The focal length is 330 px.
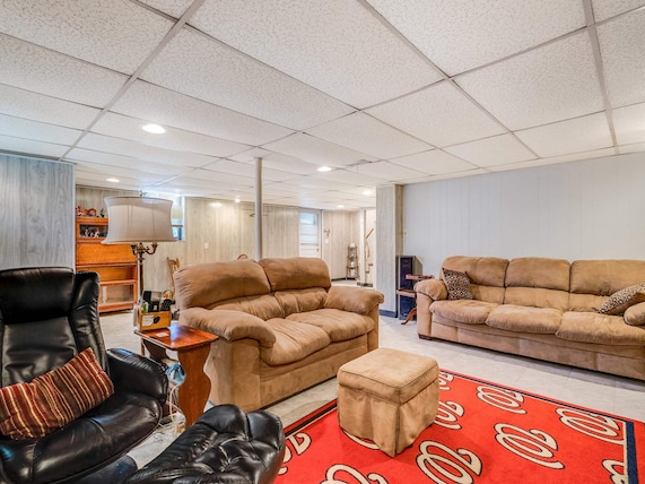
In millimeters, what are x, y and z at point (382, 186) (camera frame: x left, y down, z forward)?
(-1012, -946, 5653)

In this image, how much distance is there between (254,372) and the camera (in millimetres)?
2355

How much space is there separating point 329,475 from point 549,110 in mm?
2809

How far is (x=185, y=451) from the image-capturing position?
1286 millimetres

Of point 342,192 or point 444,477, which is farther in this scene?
point 342,192

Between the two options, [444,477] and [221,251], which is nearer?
[444,477]

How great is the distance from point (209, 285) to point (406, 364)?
1.73 meters

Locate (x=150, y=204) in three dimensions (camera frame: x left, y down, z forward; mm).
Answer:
(1207, -266, 2335)

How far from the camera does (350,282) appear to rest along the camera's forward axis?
9.86 meters

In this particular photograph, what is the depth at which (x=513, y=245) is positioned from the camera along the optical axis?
4.60 meters

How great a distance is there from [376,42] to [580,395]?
3.05 m

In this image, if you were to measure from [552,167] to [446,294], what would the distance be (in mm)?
2094

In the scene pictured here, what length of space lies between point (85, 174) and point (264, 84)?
406 centimetres

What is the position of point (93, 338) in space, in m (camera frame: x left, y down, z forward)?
(1.36, 0.57, 1.96)

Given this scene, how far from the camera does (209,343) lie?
2105 mm

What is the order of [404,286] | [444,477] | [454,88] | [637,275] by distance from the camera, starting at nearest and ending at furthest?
[444,477] → [454,88] → [637,275] → [404,286]

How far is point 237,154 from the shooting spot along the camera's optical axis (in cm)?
368

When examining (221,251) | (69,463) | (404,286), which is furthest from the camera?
(221,251)

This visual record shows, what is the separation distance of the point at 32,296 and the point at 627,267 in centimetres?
516

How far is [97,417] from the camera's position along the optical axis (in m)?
1.55

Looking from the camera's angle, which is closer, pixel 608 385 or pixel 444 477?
pixel 444 477

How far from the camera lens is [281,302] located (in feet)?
11.0

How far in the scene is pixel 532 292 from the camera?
403 centimetres
